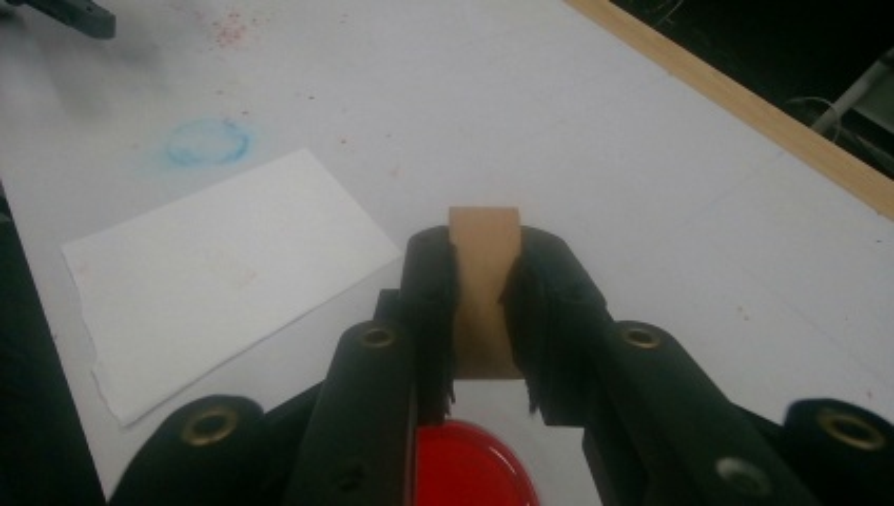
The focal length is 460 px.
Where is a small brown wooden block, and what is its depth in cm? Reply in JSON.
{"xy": [486, 285], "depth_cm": 9.7}
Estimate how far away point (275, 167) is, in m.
0.288
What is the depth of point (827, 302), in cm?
28.9
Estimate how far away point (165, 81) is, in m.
0.322
